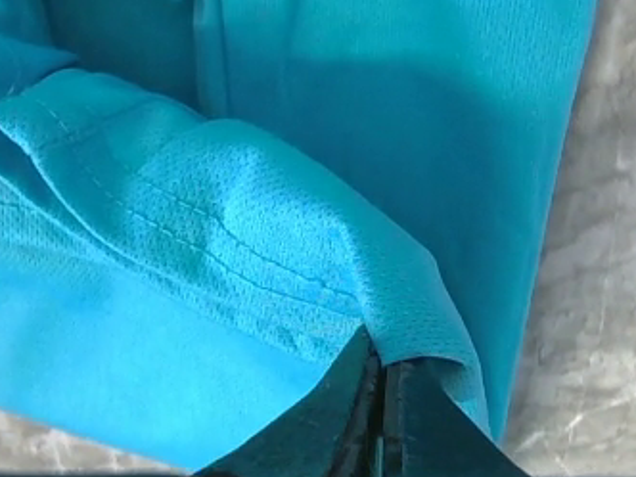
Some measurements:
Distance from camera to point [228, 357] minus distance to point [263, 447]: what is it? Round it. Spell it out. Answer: fourteen centimetres
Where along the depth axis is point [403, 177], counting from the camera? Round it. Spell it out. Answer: nineteen centimetres
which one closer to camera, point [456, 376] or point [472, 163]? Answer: point [456, 376]
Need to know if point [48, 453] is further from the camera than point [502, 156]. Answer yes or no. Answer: yes
